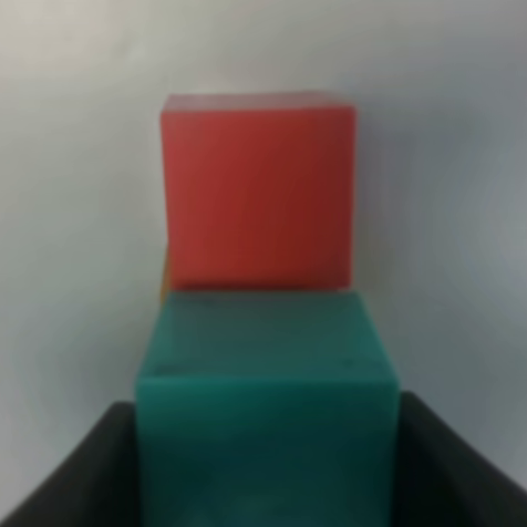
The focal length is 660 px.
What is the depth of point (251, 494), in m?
0.122
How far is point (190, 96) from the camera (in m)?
0.161
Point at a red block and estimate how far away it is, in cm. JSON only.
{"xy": [259, 166], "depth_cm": 13.4}
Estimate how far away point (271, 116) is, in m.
0.132
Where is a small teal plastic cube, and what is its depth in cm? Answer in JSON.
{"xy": [267, 392], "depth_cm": 11.7}
